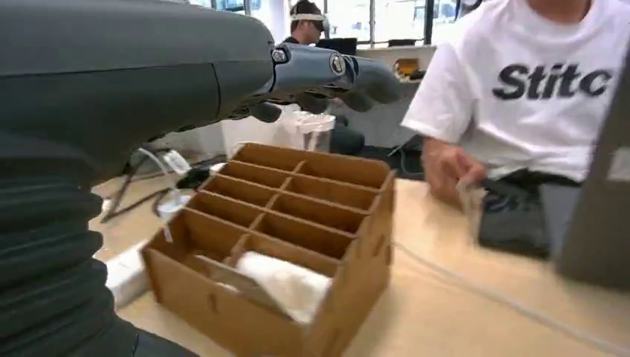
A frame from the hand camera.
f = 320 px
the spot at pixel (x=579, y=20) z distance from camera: 52.0 centimeters
